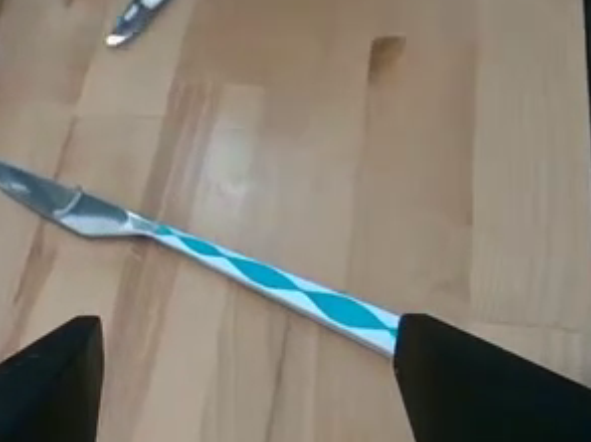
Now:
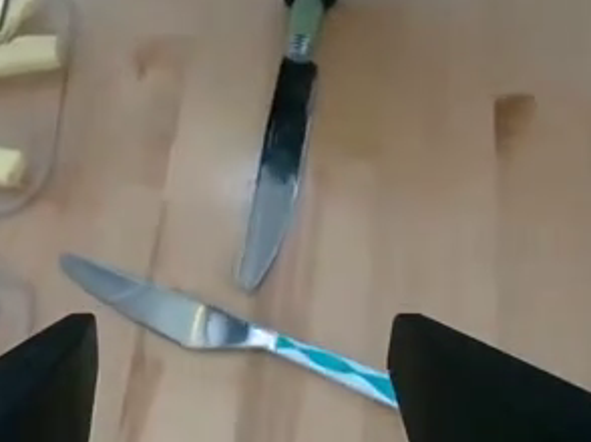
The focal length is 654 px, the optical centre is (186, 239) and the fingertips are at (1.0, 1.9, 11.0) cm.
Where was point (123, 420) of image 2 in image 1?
[17, 300]
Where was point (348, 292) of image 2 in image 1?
[227, 191]
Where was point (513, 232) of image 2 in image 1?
[373, 148]
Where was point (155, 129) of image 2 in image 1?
[76, 52]
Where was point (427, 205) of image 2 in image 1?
[303, 123]
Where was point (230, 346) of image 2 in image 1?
[118, 234]
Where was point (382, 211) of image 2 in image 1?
[265, 126]
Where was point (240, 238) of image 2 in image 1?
[139, 146]
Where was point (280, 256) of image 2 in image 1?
[172, 159]
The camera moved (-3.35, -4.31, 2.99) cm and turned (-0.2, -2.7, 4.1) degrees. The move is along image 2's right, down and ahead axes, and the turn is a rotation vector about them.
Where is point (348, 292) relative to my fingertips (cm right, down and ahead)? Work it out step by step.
Same point in image 1: (227, 191)
Lens distortion: small
Corrected for the turn = (227, 191) rotated by (0.2, 2.7, -4.1) degrees = (254, 185)
Disparity in y = 185 - 292 = -107 px
Pixels from centre = 185 - 239 = -54 px
Depth = (focal length * move down - pixels from centre * move ahead) / disparity = (654 * (-4.31) - (-54) * 2.99) / (-107) = (-2818.74 - (-161.46)) / (-107) = -2657.28 / (-107) = 24.8 cm
Right of the camera = (x - centre x) * depth / focal length = (348 - 186) * 24.8 / 654 = 6.1 cm
Down from the camera = (y - centre y) * depth / focal length = (292 - 239) * 24.8 / 654 = 2.0 cm
Offset = (right, down, depth) - fingertips = (6.1, 2.0, 24.8) - (1.0, 1.9, 11.0) = (5.1, 0.1, 13.8) cm
Between the fingers? no
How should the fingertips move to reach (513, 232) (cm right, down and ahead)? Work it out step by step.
Same point in image 1: (373, 148)
Lens distortion: small
Corrected for the turn = (373, 148) rotated by (0.2, 2.7, -4.1) degrees = (400, 130)
Disparity in x = 400 - 513 = -113 px
Pixels from centre = 400 - 186 = 214 px
Depth = (focal length * move right - pixels from centre * move ahead) / disparity = (654 * (-3.35) - 214 * 2.99) / (-113) = (-2190.9 - 639.86) / (-113) = -2830.76 / (-113) = 25.1 cm
Right of the camera = (x - centre x) * depth / focal length = (513 - 186) * 25.1 / 654 = 12.6 cm
Down from the camera = (y - centre y) * depth / focal length = (232 - 239) * 25.1 / 654 = -0.3 cm
Offset = (right, down, depth) - fingertips = (12.6, -0.3, 25.1) - (1.0, 1.9, 11.0) = (11.6, -2.2, 14.1) cm
Between the fingers? no
